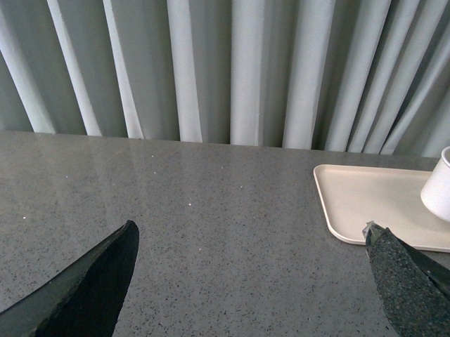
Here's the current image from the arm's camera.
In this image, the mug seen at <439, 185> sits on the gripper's right.
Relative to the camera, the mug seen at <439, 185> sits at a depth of 0.379 meters.
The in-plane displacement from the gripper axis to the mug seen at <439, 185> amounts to 0.286 meters right and 0.136 meters down.
